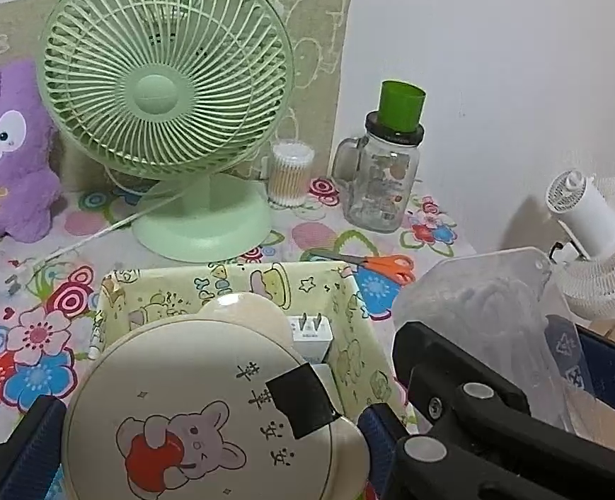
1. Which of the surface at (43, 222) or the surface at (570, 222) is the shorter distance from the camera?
the surface at (43, 222)
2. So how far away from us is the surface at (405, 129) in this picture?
48.8 cm
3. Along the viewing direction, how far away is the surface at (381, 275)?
50.3 cm
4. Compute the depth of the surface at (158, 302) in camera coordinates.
33.1 cm
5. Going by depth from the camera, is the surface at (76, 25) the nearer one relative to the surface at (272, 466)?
nope
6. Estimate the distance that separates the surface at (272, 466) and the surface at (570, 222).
75.2 cm
